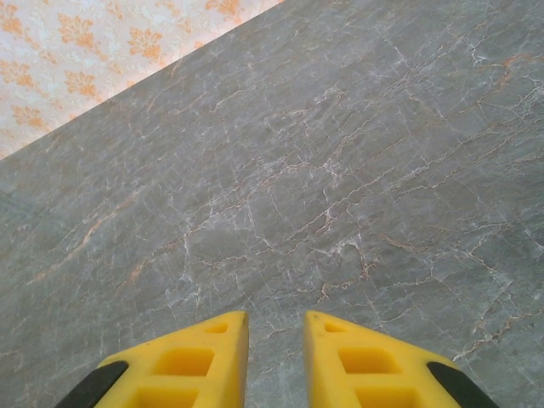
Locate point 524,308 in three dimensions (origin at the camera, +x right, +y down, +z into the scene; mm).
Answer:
(129, 56, 171)

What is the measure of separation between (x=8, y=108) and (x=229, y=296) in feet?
1.94

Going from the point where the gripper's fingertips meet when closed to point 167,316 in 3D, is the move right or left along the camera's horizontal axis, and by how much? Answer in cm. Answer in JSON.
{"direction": "left", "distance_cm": 9.0}

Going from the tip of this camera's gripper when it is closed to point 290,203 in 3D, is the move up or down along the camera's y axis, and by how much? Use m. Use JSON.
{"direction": "up", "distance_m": 0.033}

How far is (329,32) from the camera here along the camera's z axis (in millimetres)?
363

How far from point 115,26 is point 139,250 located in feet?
1.14

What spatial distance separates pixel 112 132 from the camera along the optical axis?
0.49 metres

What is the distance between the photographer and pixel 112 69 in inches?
20.81

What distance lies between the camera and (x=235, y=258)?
27.2cm

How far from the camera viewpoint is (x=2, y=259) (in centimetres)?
45.9

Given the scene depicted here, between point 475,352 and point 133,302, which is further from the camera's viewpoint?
point 133,302

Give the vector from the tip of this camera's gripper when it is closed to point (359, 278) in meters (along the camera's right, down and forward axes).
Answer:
(0.055, 0.015, 0.124)

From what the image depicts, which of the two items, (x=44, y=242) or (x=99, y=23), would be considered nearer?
(x=44, y=242)

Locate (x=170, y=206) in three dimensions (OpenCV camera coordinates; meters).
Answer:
(-0.109, 0.005, 0.344)

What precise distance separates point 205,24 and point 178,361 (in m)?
0.51

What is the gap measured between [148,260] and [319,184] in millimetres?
180

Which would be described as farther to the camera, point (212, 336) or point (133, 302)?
point (133, 302)

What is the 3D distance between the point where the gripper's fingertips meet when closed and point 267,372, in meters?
0.14

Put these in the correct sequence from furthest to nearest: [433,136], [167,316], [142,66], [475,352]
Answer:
[142,66] > [167,316] > [433,136] > [475,352]

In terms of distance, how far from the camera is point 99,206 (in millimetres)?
408

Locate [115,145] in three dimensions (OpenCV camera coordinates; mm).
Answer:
(-226, -78, 466)

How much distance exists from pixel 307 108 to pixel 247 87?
0.322 feet

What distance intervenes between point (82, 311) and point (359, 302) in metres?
0.28

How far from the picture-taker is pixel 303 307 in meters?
0.23

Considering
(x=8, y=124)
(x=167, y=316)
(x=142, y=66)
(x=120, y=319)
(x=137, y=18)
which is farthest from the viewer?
(x=8, y=124)

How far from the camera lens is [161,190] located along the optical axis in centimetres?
36.3

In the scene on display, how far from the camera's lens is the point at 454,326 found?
0.18 metres
